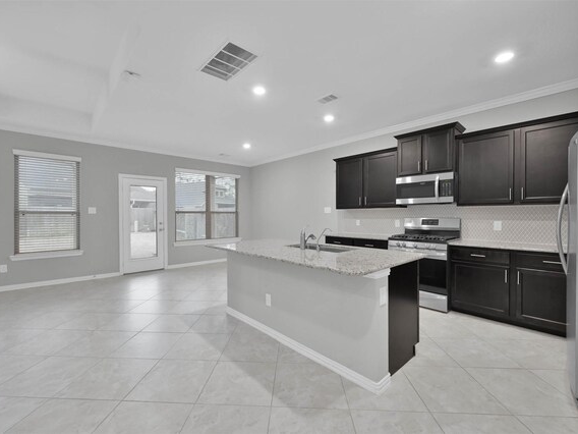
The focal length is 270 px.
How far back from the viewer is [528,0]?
6.36ft

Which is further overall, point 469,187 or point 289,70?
point 469,187

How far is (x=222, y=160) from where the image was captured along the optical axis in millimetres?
6966

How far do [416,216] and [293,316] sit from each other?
9.10 ft

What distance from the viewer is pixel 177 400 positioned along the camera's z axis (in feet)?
5.92

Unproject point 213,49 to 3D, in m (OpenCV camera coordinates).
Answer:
(-0.68, -1.50, 2.41)

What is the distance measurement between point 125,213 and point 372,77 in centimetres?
513

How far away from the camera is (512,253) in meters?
2.97

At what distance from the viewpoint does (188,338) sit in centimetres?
271

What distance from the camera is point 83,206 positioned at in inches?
195

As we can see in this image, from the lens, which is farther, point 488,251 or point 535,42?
point 488,251

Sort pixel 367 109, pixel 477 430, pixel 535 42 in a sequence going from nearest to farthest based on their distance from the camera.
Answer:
pixel 477 430, pixel 535 42, pixel 367 109

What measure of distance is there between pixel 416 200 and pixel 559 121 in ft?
5.20

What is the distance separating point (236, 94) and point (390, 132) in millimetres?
2688

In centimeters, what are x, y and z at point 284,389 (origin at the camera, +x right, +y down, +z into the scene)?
(-4, 123, 193)

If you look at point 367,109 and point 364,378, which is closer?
point 364,378

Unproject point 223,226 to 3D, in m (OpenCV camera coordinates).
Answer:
(-1.77, 0.26, 7.21)

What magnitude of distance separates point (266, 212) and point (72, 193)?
13.3ft

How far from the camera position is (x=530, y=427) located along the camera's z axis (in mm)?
1617

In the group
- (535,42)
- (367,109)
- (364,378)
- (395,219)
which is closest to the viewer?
(364,378)

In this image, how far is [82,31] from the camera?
2451 mm

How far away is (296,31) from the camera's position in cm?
220

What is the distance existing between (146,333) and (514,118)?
5020 mm
